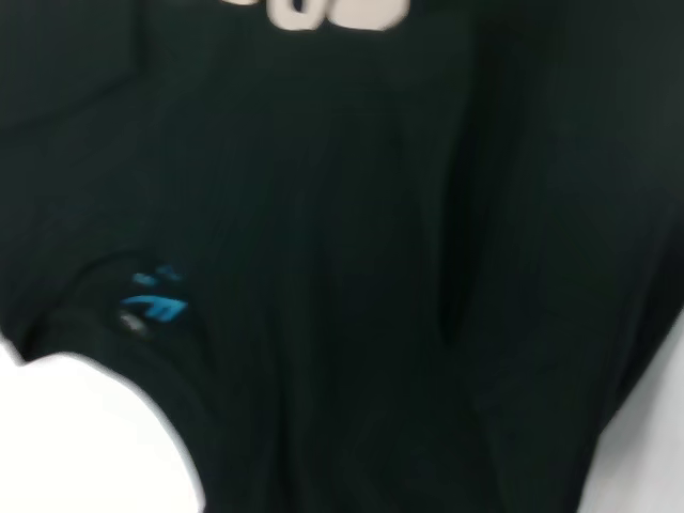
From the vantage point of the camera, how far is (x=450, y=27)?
245 mm

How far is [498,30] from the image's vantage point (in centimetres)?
23.5

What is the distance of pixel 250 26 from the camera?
0.295 metres

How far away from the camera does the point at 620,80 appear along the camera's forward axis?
0.211 metres

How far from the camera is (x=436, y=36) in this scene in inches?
9.72

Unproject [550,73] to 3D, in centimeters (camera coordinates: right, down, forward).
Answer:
(6.9, -6.3, 22.4)

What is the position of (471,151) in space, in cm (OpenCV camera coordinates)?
(4.5, -3.9, 23.6)

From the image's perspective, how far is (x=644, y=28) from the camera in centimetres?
20.9

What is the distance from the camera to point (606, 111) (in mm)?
213

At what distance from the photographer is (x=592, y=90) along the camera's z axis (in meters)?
0.215
